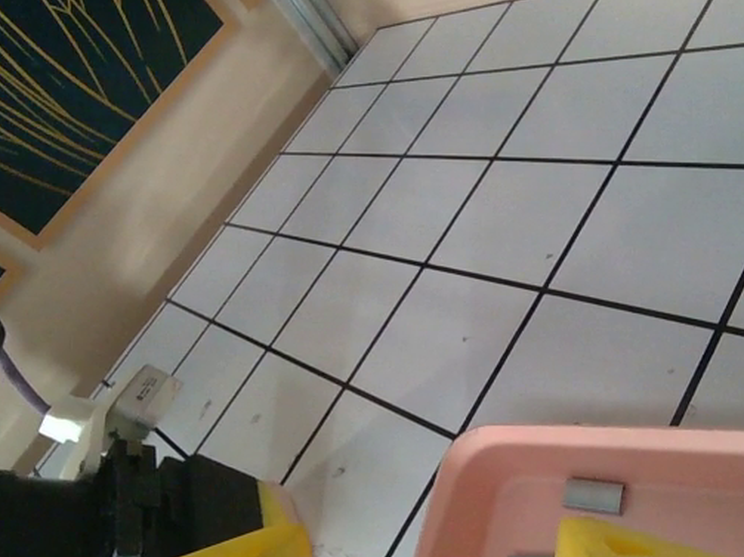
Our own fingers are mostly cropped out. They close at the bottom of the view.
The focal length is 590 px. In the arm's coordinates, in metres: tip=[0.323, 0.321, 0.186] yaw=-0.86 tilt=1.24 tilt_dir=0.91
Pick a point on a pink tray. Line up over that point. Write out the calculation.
Pink tray: pixel (537, 452)
Where the gripper would land: below the picture
Offset right in the picture ≈ -0.024 m
Offset up in the picture ≈ 0.096 m
Picture right, in the arm's axes = (cos(yaw), sin(yaw)) = (cos(-0.86), sin(-0.86)) = (0.652, -0.758)
Picture up, in the arm's axes = (-sin(yaw), cos(yaw)) = (0.758, 0.652)
Move = offset right × picture right + offset up × picture up = -0.024 × (0.652, -0.758) + 0.096 × (0.758, 0.652) = (0.057, 0.081) m
Target = tip + move = (0.323, 0.321) + (0.057, 0.081) = (0.380, 0.402) m
Length of the move = √(0.057² + 0.081²) = 0.099 m
Lined up to begin with (within 0.02 m)? 0.099 ≥ 0.02, so no
